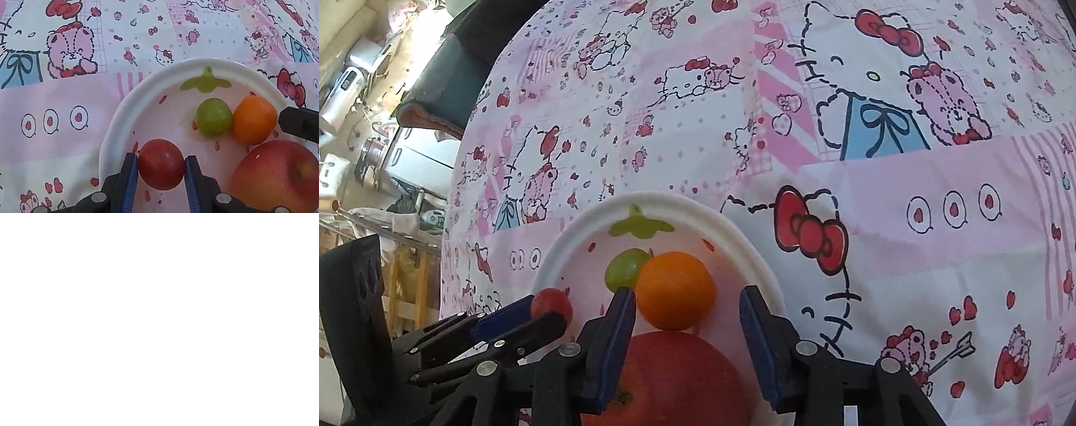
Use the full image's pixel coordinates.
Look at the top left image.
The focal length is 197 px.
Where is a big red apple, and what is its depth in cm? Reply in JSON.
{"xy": [277, 180], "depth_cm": 10.6}
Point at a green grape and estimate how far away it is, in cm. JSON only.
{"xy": [214, 117], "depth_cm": 15.5}
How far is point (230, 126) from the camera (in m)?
0.159
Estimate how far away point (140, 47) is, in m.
0.170
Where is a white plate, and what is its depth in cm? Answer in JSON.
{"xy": [111, 136], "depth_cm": 13.3}
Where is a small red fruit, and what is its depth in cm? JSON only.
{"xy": [161, 161], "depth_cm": 11.1}
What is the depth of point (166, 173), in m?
0.110
